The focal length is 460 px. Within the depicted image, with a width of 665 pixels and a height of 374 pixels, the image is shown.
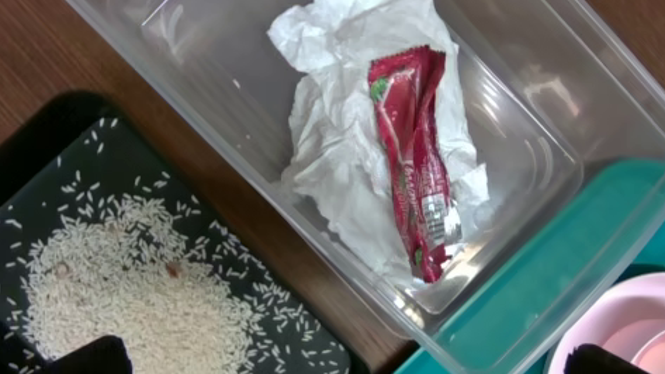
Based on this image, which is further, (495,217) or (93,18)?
(495,217)

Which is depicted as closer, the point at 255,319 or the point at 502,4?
the point at 502,4

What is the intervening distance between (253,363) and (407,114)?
0.198 meters

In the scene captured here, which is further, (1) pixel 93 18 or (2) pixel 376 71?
(2) pixel 376 71

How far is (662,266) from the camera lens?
0.339 m

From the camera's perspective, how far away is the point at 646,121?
9.83 inches

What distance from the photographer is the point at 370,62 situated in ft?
0.920

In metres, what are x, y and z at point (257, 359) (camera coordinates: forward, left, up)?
(0.316, 0.052, -0.120)

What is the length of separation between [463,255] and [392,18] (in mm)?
169

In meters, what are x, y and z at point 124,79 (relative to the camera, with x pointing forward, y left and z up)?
(0.318, 0.141, 0.073)

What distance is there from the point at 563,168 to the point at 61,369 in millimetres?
337

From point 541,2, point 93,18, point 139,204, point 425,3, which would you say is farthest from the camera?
point 139,204

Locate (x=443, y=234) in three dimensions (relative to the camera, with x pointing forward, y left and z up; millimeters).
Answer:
(272, -67, -28)

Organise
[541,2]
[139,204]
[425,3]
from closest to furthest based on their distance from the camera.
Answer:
[541,2] → [425,3] → [139,204]

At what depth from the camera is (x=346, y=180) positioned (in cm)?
27.2

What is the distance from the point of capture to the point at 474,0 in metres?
0.314

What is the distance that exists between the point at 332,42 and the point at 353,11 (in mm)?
27

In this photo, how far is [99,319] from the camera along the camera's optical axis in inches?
12.16

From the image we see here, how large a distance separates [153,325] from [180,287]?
3.1 cm

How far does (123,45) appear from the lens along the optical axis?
0.230 metres

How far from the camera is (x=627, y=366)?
0.077 m

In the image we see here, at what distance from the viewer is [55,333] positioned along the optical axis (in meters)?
0.307

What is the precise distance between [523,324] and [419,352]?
0.077 m
